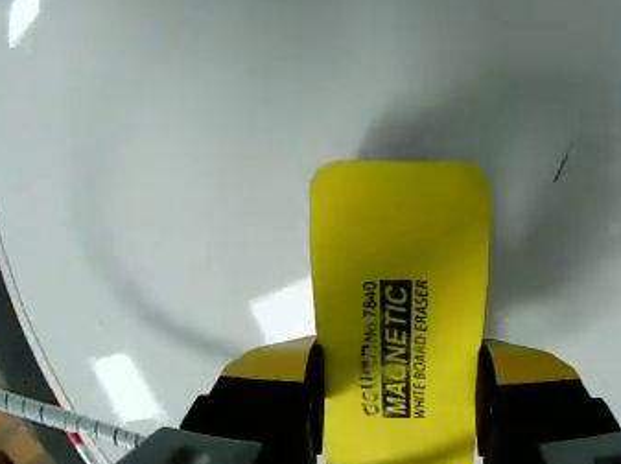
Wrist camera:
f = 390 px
Depth to the spot at pixel (443, 137), please.
[1] 0.062m
[2] 0.029m
[3] 0.132m
[3] 0.132m
For this image, determine the depth of the spot at pixel (456, 23).
[1] 0.059m
[2] 0.123m
[3] 0.028m
[2] 0.123m
The spot at pixel (168, 78) and the spot at pixel (474, 317): which is further from the camera?
[1] the spot at pixel (168, 78)
[2] the spot at pixel (474, 317)
[1] the spot at pixel (168, 78)
